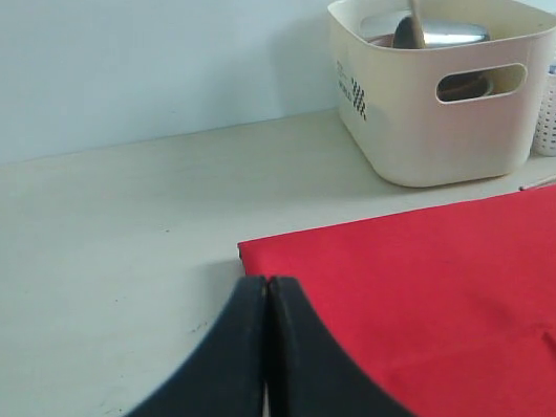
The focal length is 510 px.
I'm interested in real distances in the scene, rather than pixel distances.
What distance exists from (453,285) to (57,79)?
1.641 feet

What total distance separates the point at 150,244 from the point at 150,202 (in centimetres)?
7.7

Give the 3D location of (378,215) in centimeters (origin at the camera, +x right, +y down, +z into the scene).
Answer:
(9.3, 0.6, 48.3)

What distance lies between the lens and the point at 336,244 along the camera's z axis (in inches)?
17.18

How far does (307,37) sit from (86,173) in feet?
1.052

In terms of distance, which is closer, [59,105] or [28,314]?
[28,314]

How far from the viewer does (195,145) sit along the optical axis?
0.651 meters

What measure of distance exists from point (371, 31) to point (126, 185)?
1.180 ft

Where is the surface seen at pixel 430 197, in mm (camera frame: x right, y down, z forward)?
(146, -11, 499)

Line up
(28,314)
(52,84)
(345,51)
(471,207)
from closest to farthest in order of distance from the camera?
(28,314), (471,207), (345,51), (52,84)

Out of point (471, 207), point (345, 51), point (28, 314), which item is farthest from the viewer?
point (345, 51)

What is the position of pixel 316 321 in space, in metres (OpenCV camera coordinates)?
(0.007, 0.021, 0.097)

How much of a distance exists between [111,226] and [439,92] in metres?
0.339

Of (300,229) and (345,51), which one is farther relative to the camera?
(345,51)

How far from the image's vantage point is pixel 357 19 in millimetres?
633

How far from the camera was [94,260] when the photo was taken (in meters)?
0.466

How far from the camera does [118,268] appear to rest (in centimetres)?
45.2

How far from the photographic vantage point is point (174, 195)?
0.550 metres

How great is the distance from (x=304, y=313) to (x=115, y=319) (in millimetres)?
334

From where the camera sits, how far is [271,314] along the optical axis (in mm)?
99

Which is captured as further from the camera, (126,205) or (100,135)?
(100,135)

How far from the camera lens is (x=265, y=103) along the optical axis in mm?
682

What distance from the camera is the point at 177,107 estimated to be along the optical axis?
2.167 ft
